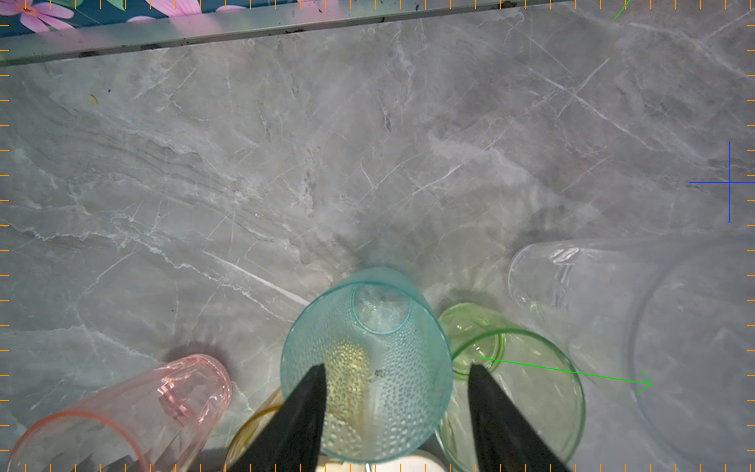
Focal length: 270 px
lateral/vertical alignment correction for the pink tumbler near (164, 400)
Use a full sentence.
The planar move that aligns the end effector with the pink tumbler near (164, 400) is 15.8 centimeters left and 9.5 centimeters down.
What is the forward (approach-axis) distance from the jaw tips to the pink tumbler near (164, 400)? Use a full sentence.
The axial distance from the jaws to the pink tumbler near (164, 400) is 5.4 centimeters.
